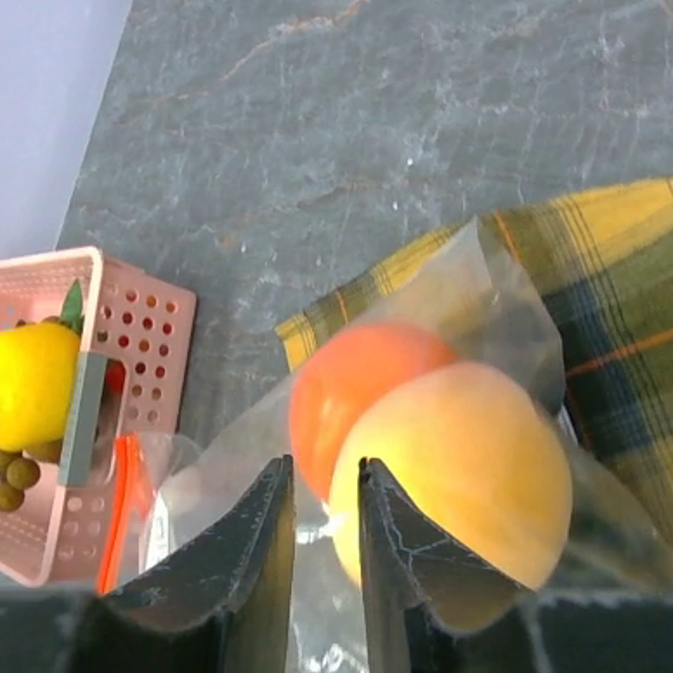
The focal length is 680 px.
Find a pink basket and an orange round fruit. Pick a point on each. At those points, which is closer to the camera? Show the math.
Pink basket: at (137, 326), depth ≈ 43.0 cm
Orange round fruit: at (462, 437), depth ≈ 20.2 cm
Comparison: 20.2 < 43.0
Closer to the camera: orange round fruit
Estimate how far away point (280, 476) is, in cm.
12.9
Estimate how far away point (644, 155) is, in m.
0.277
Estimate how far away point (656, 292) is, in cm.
26.2
